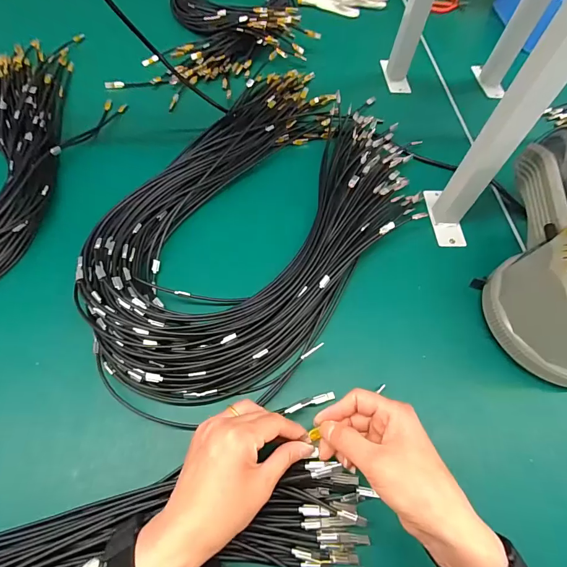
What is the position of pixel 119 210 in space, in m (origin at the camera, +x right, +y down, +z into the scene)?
(-0.198, -0.088, 0.432)

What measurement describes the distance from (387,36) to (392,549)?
858 millimetres

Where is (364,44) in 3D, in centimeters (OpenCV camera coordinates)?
(16.5, -48.7, 73.0)

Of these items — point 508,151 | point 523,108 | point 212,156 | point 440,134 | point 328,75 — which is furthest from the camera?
point 328,75

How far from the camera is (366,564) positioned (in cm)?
31.0

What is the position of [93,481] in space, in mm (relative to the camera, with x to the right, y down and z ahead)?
(-179, 187, 338)

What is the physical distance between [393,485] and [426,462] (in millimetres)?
29

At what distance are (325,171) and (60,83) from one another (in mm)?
489

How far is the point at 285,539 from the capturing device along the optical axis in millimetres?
310

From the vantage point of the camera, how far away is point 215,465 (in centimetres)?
24.7

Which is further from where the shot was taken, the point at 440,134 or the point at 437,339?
the point at 440,134

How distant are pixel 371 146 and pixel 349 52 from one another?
317 millimetres

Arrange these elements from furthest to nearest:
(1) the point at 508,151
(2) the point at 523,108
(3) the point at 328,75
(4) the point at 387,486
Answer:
(3) the point at 328,75, (1) the point at 508,151, (2) the point at 523,108, (4) the point at 387,486

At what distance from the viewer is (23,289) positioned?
0.46 meters

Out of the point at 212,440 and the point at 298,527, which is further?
the point at 298,527

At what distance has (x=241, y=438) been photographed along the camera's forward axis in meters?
0.25

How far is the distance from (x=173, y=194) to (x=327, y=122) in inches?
11.31

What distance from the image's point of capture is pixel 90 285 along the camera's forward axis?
384mm

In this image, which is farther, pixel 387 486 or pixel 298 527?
pixel 298 527

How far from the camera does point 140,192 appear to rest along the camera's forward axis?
1.468 ft

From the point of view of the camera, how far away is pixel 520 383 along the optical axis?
40.1cm

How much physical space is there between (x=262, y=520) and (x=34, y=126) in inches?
23.62

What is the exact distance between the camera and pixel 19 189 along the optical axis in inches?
18.02
